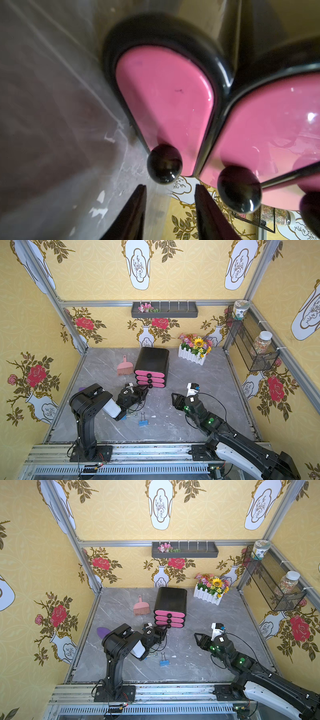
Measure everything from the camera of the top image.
Prompt: In this image, is the lowest knob near (164, 163) over 6 centimetres away from the camera?
Response: yes

Prompt: i need the depth for the surface at (84, 96)
Say it as you would aloud.
Response: six centimetres

Prompt: How far from the camera would you say the surface at (205, 156) is? Say it as you would aloud.
Response: eleven centimetres

Prompt: Between the surface at (105, 219) and the surface at (194, 204), which is nearer the lens?
Response: the surface at (105, 219)

